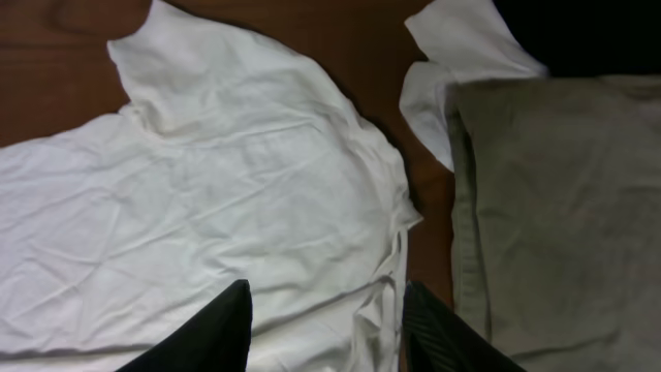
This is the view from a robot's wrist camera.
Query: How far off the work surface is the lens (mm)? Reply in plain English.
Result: The camera is at 312 millimetres.
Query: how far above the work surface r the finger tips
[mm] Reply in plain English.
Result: The tips are 214 millimetres up.
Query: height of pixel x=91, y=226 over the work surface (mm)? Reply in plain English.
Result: Its height is 0 millimetres.
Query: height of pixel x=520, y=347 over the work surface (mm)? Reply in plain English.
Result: It's 51 millimetres up.
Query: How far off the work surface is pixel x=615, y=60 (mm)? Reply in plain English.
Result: Its height is 18 millimetres.
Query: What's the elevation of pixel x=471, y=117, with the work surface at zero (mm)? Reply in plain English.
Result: It's 52 millimetres up.
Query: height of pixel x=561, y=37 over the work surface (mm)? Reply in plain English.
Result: It's 17 millimetres up.
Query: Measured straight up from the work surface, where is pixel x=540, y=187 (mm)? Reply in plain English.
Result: It's 59 millimetres up.
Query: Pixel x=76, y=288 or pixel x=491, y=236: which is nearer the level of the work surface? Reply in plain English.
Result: It's pixel x=76, y=288.
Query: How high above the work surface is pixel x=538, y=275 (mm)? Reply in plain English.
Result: It's 58 millimetres up.
